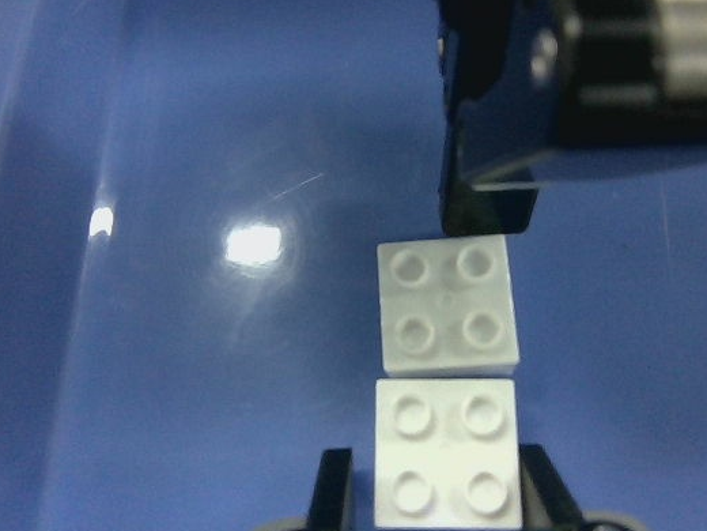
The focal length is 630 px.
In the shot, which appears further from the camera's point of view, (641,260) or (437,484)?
(641,260)

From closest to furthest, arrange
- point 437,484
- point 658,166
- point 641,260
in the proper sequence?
point 658,166 < point 437,484 < point 641,260

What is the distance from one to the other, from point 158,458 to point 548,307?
0.111m

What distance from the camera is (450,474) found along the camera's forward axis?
0.455 feet

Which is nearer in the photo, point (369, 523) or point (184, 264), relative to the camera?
point (369, 523)

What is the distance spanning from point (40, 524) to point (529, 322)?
0.139 m

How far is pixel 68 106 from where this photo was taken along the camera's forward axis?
0.196 metres

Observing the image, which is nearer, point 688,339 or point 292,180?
point 688,339

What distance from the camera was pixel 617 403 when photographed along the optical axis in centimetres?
15.6

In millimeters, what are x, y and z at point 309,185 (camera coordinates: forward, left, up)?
(188, 13, 24)

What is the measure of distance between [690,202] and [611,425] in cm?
6.5

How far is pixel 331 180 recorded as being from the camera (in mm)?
187

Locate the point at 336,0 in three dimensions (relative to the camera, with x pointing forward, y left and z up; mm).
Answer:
(206, 6, 87)

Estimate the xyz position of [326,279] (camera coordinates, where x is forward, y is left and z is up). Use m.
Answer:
(0.178, 0.007, -0.004)

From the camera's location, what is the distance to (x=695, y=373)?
0.156m

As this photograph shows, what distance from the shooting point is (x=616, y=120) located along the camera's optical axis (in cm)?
5.2

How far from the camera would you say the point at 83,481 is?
17.2 cm

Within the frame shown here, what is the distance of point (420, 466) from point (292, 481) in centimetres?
4.0

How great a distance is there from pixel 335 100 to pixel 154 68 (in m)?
0.062

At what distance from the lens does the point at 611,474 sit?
0.152 meters

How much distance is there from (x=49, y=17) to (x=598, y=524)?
0.197 m

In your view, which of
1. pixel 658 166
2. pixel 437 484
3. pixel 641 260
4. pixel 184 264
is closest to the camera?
pixel 658 166

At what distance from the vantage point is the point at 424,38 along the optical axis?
7.77 inches
